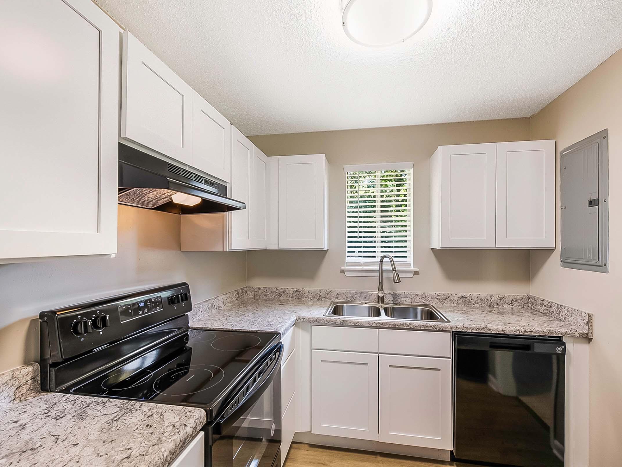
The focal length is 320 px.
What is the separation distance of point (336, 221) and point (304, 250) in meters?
0.39

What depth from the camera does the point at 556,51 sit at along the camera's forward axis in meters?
1.66

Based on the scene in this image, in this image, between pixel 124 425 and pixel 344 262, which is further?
pixel 344 262

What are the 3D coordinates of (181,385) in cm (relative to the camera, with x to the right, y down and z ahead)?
(-47, 55, 114)

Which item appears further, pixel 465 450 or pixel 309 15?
pixel 465 450

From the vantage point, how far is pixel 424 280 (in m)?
2.67

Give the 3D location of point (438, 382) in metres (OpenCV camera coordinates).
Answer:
(0.79, 0.92, 2.00)

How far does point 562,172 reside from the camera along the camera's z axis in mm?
2159

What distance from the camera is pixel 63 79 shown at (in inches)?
32.4

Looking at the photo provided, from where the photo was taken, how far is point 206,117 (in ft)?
5.28

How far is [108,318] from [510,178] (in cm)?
255

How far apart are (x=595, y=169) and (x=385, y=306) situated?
1.56 m

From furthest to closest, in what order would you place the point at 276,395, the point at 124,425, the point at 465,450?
the point at 465,450 > the point at 276,395 > the point at 124,425

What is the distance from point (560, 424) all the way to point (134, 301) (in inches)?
96.2

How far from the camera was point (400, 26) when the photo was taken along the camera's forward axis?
124 cm

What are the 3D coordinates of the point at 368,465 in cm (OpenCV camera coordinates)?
(36, 147, 203)

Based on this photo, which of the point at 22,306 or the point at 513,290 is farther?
the point at 513,290

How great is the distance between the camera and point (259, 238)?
2.41m

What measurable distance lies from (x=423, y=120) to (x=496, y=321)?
158cm

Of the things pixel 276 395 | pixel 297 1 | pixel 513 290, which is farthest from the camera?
pixel 513 290

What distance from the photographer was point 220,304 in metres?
2.40

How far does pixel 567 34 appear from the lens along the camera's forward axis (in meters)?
1.52

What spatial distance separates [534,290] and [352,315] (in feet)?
4.57
